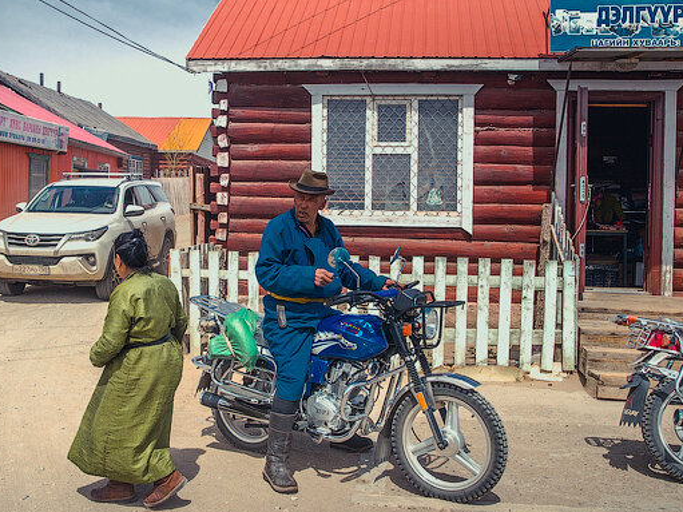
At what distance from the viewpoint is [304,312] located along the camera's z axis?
461cm

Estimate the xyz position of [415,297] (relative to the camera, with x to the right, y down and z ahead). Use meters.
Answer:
(0.44, 0.25, 4.54)

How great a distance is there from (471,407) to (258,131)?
601 cm

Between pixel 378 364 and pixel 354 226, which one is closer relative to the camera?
pixel 378 364

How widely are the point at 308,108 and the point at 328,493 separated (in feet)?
19.9

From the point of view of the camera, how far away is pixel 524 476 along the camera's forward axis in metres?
5.00

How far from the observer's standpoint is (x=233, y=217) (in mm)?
9770

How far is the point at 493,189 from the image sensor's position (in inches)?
378

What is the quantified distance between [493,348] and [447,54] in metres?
3.74

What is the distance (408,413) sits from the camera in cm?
461

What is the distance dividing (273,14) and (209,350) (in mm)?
6612

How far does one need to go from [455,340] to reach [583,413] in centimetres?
150

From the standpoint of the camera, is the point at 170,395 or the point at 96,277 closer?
the point at 170,395

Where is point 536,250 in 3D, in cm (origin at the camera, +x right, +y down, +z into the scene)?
(247, -7, 965)

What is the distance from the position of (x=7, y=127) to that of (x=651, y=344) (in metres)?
15.8

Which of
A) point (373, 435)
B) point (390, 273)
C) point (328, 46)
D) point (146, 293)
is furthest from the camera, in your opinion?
point (328, 46)

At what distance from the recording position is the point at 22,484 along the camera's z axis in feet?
14.5

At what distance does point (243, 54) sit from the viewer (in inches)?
365

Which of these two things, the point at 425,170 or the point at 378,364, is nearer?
the point at 378,364

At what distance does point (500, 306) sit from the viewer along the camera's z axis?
7.53 metres

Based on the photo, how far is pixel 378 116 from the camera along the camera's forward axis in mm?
9584

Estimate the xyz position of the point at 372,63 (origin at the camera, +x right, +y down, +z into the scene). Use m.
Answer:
(0.37, -2.38, 9.05)

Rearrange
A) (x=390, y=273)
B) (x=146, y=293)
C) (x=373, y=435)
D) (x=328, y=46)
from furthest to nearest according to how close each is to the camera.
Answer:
(x=328, y=46) > (x=390, y=273) > (x=373, y=435) > (x=146, y=293)
